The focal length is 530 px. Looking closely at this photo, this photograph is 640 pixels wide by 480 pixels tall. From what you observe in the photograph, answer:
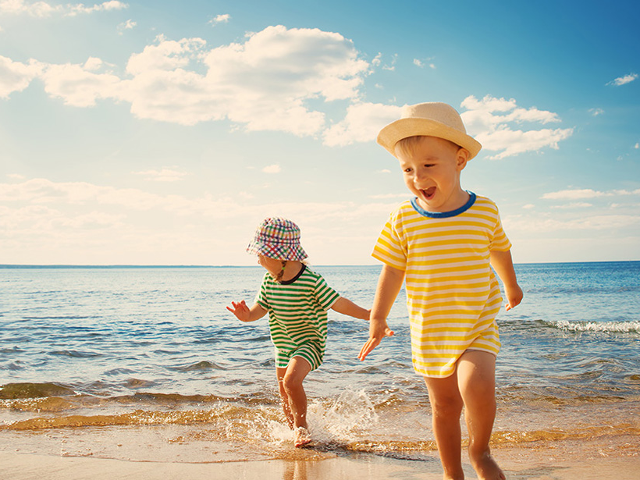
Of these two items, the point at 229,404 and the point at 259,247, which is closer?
the point at 259,247

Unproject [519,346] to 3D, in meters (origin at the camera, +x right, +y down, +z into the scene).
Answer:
(3.61, 1.93, 9.47)

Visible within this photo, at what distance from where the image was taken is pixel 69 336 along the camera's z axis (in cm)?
1122

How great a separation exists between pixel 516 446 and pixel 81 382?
5116 mm

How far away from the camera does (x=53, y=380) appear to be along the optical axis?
661 cm

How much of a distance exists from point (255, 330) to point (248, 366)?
4581mm

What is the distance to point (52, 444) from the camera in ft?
13.1

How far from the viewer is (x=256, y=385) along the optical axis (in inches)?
252

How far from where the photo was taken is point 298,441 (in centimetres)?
389

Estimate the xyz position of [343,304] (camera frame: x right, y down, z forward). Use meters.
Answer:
(0.16, 0.45, 3.69)

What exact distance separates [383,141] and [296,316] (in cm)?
179

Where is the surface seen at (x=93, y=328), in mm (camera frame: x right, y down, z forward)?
(-5487, 2140, 12890)

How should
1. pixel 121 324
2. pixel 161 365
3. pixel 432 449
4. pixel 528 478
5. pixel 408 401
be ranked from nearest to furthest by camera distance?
pixel 528 478, pixel 432 449, pixel 408 401, pixel 161 365, pixel 121 324

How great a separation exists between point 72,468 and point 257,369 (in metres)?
4.13

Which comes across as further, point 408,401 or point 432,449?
point 408,401

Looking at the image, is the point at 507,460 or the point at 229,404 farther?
the point at 229,404

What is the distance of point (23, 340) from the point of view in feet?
33.8

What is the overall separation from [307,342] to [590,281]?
49012mm

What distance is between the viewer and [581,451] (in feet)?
12.0

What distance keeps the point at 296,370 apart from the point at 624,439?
2516 millimetres

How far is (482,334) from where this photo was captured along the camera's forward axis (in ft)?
8.09

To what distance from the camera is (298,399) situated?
3943 millimetres

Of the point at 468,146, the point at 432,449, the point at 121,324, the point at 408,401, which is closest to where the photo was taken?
the point at 468,146
